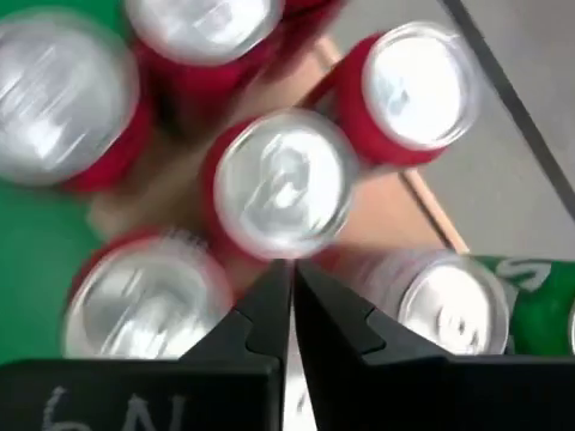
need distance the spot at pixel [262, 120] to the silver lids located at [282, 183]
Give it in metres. 0.025 m
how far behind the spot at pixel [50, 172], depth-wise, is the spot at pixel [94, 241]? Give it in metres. 0.153 m
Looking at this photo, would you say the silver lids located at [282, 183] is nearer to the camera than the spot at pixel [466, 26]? yes
